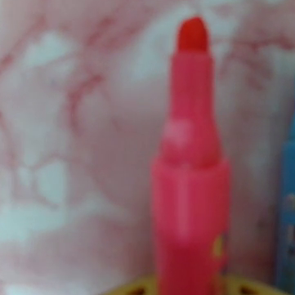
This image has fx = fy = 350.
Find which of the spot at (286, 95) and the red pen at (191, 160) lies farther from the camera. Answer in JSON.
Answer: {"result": "spot at (286, 95)"}
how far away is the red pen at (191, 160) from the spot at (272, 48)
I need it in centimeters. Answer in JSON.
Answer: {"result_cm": 5.6}
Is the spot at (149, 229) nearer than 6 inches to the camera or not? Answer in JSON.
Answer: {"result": true}
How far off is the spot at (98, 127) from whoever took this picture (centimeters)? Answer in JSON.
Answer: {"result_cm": 10.3}
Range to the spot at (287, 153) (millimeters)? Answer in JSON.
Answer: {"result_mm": 85}
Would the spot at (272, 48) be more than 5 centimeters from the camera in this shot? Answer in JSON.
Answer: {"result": true}
